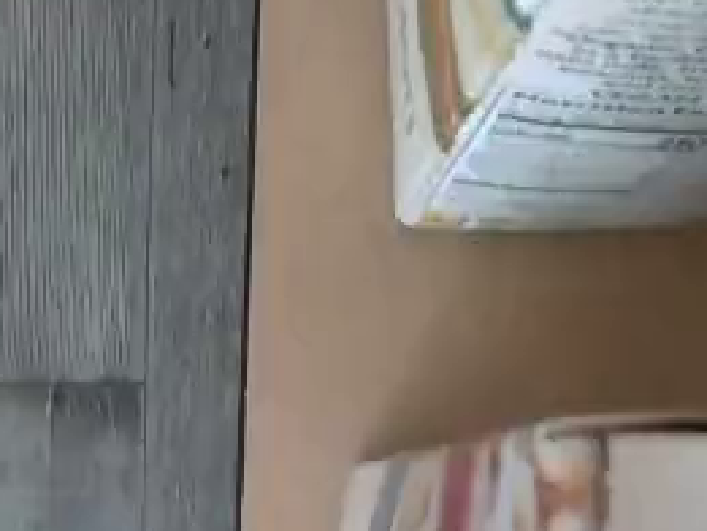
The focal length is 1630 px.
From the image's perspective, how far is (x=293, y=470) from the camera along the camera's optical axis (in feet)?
1.062

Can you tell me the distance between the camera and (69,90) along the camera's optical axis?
1.357 feet

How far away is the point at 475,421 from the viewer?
0.326 m

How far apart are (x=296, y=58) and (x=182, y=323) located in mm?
95

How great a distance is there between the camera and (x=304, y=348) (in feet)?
1.074

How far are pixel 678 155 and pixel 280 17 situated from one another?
0.116 metres

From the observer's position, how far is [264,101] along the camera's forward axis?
33.5 cm

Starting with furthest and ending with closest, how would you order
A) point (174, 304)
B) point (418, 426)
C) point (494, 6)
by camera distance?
point (174, 304), point (418, 426), point (494, 6)

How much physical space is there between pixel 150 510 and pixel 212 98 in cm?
10.4

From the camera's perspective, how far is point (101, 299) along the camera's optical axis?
40.6 cm

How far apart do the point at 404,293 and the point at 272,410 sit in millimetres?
35

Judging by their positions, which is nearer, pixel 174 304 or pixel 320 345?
pixel 320 345

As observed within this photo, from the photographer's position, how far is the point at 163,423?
15.81 inches

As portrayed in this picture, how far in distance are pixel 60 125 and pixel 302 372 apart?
0.395ft

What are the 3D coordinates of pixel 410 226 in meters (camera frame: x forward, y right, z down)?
(0.325, 0.011, -0.008)

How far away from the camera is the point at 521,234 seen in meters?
0.331

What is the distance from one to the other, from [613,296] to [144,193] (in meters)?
0.134

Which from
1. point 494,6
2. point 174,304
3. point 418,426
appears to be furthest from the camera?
point 174,304

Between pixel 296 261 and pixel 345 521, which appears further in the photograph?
pixel 296 261

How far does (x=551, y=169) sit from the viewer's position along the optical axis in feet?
0.849

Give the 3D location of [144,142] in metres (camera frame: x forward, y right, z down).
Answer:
(0.412, -0.053, -0.031)

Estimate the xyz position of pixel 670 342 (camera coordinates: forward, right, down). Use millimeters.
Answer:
(328, 64, 16)
